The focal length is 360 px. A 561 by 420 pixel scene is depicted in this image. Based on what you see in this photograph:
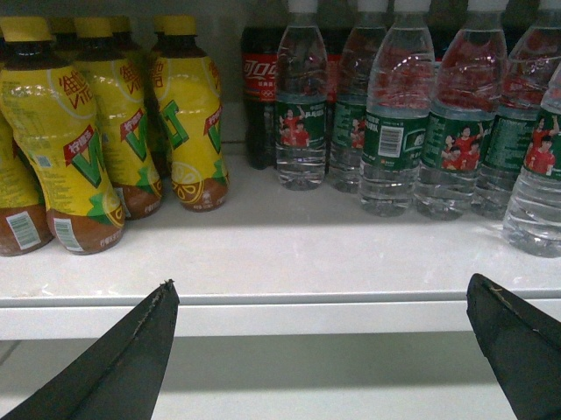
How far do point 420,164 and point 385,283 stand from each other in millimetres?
153

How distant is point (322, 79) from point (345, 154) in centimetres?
9.5

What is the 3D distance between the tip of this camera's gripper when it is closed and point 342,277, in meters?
0.226

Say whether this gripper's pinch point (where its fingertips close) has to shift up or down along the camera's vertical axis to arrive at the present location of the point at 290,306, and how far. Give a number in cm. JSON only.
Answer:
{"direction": "down", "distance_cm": 5.0}

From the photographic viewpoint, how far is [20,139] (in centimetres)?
28.5

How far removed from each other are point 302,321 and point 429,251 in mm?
151

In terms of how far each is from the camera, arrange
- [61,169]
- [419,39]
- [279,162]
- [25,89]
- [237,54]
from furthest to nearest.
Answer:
[237,54]
[279,162]
[419,39]
[61,169]
[25,89]

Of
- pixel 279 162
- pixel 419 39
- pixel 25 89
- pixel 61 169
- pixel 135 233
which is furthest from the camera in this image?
pixel 279 162

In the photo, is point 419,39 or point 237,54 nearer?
point 419,39

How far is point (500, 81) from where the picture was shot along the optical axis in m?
0.330

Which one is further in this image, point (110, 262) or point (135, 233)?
point (135, 233)

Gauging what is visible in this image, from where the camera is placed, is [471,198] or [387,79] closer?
[387,79]

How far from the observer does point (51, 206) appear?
0.320m

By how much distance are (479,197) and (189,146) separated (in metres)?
0.328

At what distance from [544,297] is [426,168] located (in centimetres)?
16.5

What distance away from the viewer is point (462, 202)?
0.392 meters

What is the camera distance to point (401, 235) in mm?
378

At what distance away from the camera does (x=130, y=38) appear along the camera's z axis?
15.20 inches

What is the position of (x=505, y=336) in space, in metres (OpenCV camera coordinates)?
(0.053, 0.028, 0.085)

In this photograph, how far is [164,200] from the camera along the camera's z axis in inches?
17.45

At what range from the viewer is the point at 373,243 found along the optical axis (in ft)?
1.201

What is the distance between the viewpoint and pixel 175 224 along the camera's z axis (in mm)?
397

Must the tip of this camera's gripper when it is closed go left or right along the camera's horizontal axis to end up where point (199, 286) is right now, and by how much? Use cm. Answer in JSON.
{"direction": "left", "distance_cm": 8.7}

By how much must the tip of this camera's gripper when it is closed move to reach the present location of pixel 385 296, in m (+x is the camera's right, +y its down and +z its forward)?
(0.075, 0.043, 0.204)

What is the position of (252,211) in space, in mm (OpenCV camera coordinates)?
(-43, -11, 425)

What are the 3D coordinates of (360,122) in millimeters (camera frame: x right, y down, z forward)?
(85, -116, 414)

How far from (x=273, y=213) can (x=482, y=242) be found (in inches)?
8.97
